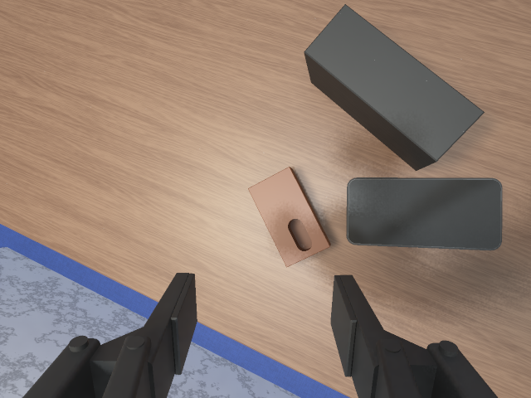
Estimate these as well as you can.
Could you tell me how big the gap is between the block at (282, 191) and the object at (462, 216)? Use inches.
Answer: 0.7 inches.
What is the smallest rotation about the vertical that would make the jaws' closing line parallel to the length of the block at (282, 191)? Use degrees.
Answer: 62 deg.
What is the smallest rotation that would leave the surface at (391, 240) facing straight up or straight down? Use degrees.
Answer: 2 deg.
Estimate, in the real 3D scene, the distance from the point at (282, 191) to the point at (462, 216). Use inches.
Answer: 6.8 inches.
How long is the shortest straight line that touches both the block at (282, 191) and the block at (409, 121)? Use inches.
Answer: 3.2 inches.
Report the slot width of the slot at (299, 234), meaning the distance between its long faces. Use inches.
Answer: 0.6 inches.
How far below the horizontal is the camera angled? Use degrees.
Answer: 78 deg.
